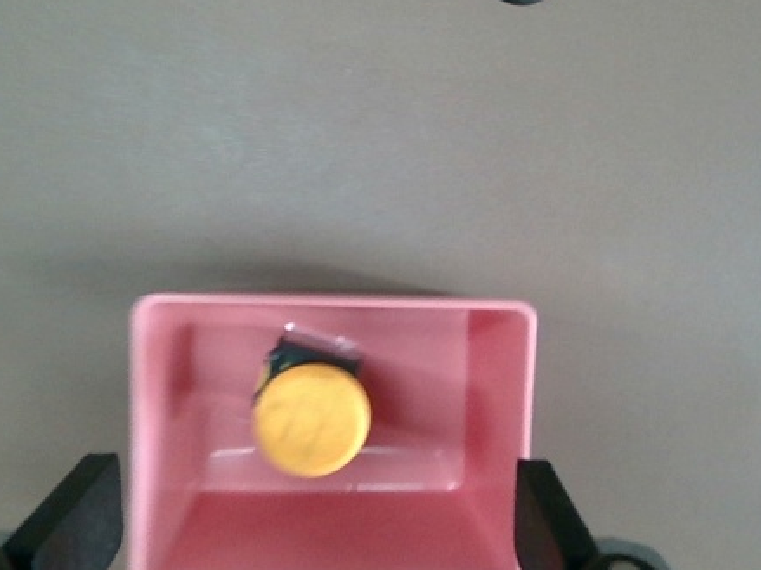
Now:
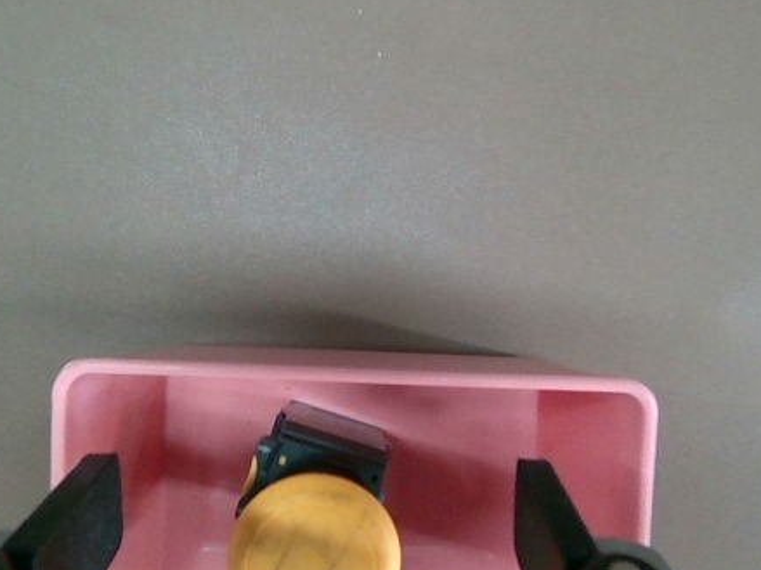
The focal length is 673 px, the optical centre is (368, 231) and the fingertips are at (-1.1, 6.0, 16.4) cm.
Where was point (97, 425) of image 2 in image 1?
[161, 342]
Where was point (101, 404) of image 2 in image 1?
[162, 327]
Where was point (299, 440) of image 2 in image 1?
[298, 348]
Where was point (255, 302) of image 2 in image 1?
[258, 257]
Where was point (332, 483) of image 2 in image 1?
[324, 369]
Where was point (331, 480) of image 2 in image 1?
[323, 367]
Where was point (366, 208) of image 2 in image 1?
[341, 187]
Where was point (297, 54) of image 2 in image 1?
[286, 70]
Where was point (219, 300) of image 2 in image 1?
[231, 256]
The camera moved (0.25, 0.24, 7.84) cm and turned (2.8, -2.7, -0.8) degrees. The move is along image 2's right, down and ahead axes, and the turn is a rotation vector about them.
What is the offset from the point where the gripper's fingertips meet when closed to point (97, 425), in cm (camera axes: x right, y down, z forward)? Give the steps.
Match in image 1: (161, 342)
Lens distortion: small
Corrected for the turn = (161, 342) rotated by (-2.8, 2.7, 0.8) degrees = (192, 372)
Shift in x = 192 − 97 = 95 px
Pixels from centre = 192 − 368 = -176 px
Depth = (focal length × move right − pixels from centre × move ahead) ÷ shift = (673 × 0.25 − (-176) × 7.84) ÷ 95 = (168.25 − (-1379.84)) ÷ 95 = 1548.09 ÷ 95 = 16.3 cm
Right of the camera = (x − centre x) × depth ÷ focal length = (97 − 368) × 16.3 ÷ 673 = -6.6 cm
Down from the camera = (y − centre y) × depth ÷ focal length = (425 − 231) × 16.3 ÷ 673 = 4.7 cm
Offset = (right, down, depth) − fingertips = (-6.6, 4.7, 16.3) − (-1.1, 6.0, 16.4) = (-5.5, -1.3, -0.1) cm
Is that point where the fingertips would close? no
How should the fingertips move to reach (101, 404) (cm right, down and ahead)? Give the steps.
Match in image 1: (162, 327)
Lens distortion: small
Corrected for the turn = (162, 327) rotated by (-2.8, 2.7, 0.8) degrees = (193, 357)
Shift in x = 193 − 101 = 92 px
Pixels from centre = 193 − 368 = -175 px
Depth = (focal length × move right − pixels from centre × move ahead) ÷ shift = (673 × 0.25 − (-175) × 7.84) ÷ 92 = (168.25 − (-1372)) ÷ 92 = 1540.25 ÷ 92 = 16.7 cm
Right of the camera = (x − centre x) × depth ÷ focal length = (101 − 368) × 16.7 ÷ 673 = -6.6 cm
Down from the camera = (y − centre y) × depth ÷ focal length = (404 − 231) × 16.7 ÷ 673 = 4.3 cm
Offset = (right, down, depth) − fingertips = (-6.6, 4.3, 16.7) − (-1.1, 6.0, 16.4) = (-5.5, -1.7, 0.3) cm
Is that point where the fingertips would close? no
